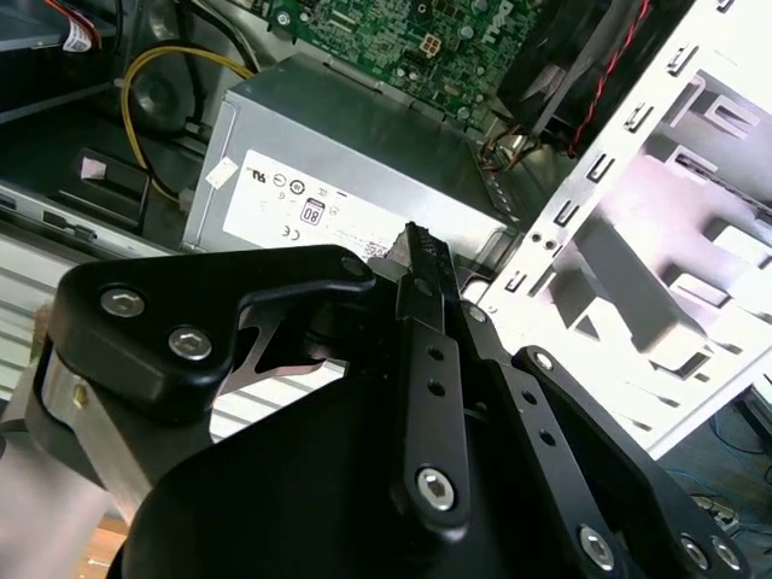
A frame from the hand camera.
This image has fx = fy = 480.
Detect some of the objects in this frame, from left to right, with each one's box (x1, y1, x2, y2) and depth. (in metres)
yellow cable: [121, 46, 253, 203]; 0.280 m
silver power supply unit: [183, 54, 516, 265]; 0.203 m
green circuit board: [248, 0, 542, 129]; 0.308 m

